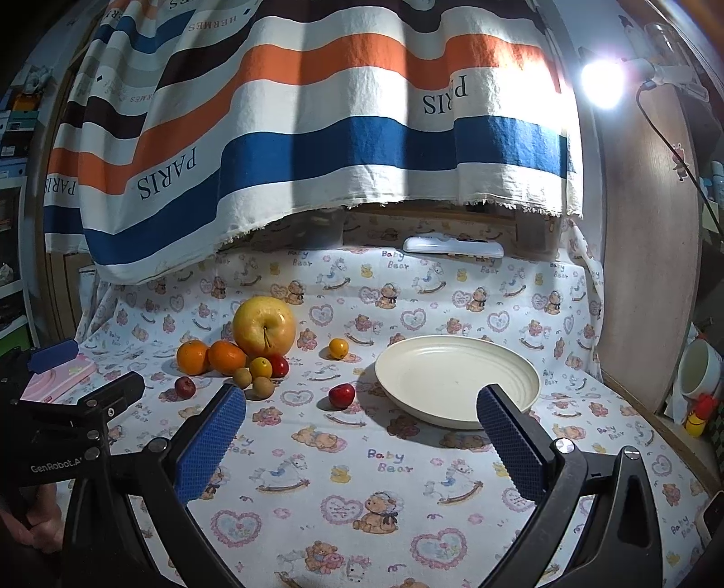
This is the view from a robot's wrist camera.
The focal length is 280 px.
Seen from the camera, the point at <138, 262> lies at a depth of 13.0 inches.
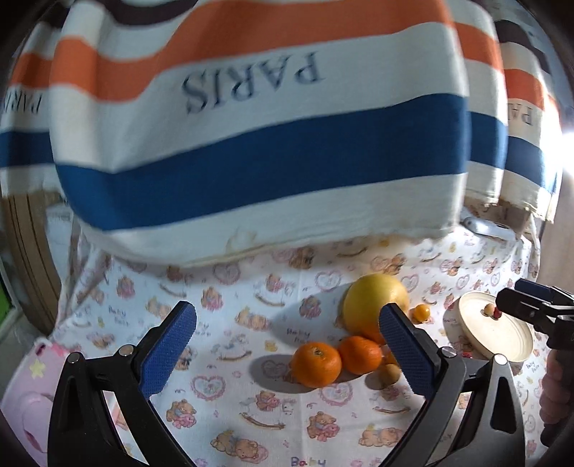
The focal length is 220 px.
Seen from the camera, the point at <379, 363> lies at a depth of 7.9 inches.
